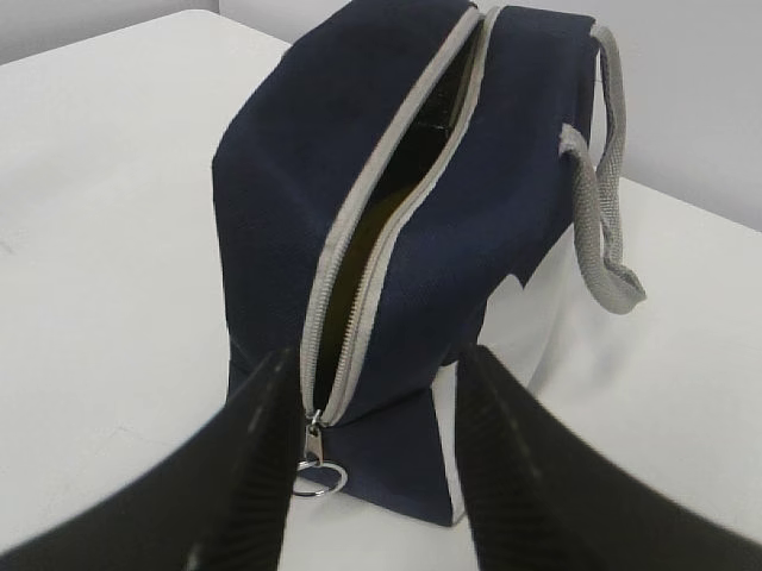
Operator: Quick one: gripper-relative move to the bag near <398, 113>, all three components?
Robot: 1.1 cm to the right, then 2.9 cm up, then 14.7 cm forward.
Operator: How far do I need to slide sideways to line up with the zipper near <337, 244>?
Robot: 1.2 cm to the left.
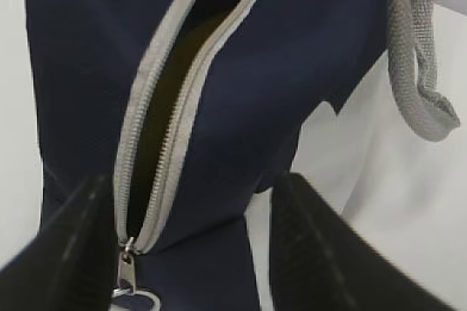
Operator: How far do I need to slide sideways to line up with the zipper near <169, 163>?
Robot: 0.7 cm to the left.
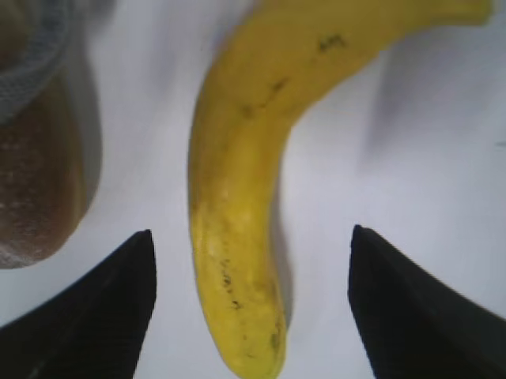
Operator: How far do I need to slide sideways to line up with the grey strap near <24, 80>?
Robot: 7.4 cm to the left.
